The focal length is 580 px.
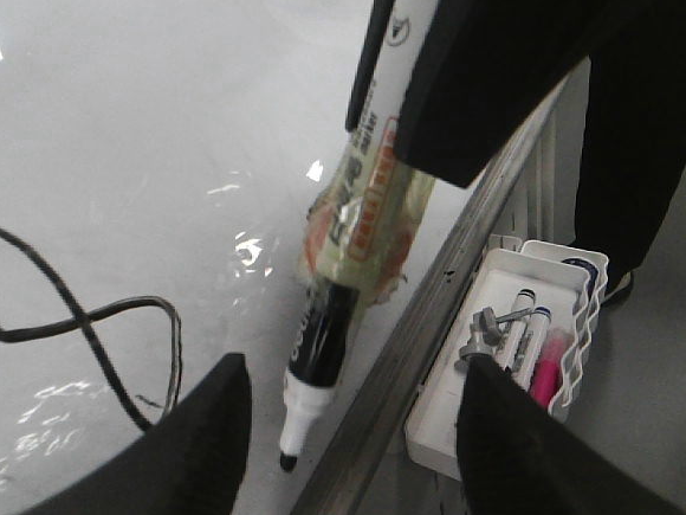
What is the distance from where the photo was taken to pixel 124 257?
0.636 feet

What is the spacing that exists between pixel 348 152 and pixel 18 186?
11.6 centimetres

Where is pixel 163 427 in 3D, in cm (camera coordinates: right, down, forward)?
(-2.5, 2.4, 8.5)

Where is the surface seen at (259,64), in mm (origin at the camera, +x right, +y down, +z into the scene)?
(-37, -85, 254)

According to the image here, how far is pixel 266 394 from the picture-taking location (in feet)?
0.667

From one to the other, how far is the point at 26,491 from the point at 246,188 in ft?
0.394

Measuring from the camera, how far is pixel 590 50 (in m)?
0.114

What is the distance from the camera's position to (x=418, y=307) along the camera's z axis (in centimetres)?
26.3

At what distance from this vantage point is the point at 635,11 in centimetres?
11.5

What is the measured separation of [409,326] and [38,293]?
0.144 metres

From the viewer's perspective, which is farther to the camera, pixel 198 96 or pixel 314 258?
pixel 198 96

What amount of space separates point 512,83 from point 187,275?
13.1 cm

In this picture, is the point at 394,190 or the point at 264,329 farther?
the point at 264,329

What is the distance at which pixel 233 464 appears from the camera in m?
0.103

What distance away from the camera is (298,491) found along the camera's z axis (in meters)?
0.199

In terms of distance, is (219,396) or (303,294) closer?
(219,396)

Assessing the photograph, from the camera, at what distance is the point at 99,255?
0.624 ft
